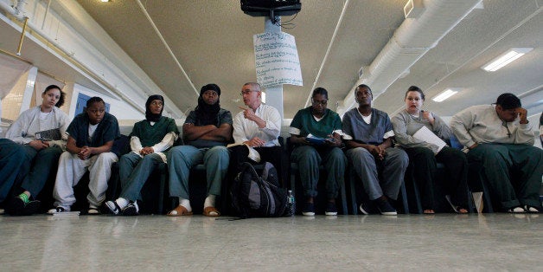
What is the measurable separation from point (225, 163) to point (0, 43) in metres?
4.77

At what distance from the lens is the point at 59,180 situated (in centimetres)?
242

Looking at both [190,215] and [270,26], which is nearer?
[190,215]

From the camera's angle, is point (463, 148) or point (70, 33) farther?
point (70, 33)

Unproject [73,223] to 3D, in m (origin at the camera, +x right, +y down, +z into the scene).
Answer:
(-0.99, 0.43, 1.51)

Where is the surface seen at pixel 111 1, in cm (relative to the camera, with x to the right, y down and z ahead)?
(-260, -218, 488)

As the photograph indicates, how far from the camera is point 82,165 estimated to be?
2551mm

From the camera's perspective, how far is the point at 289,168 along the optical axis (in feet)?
7.95

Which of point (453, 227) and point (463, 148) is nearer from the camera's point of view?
point (453, 227)

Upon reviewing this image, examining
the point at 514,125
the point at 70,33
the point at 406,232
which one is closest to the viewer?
the point at 406,232

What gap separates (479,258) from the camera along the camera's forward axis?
0.64 meters

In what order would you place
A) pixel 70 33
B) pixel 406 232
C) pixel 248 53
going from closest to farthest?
1. pixel 406 232
2. pixel 70 33
3. pixel 248 53

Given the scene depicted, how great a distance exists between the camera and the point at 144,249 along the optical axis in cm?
78

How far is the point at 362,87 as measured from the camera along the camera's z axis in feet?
9.57

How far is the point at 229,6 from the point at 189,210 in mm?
3855

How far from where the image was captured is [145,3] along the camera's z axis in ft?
16.2

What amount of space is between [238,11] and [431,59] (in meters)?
4.54

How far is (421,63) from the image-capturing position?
23.2 feet

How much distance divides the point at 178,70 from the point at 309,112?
18.3 ft

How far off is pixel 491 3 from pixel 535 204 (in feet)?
12.7

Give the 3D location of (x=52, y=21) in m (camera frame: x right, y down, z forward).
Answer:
(-3.55, -1.86, 4.88)

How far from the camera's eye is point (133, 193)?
2.26m

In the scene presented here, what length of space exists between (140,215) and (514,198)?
289 centimetres
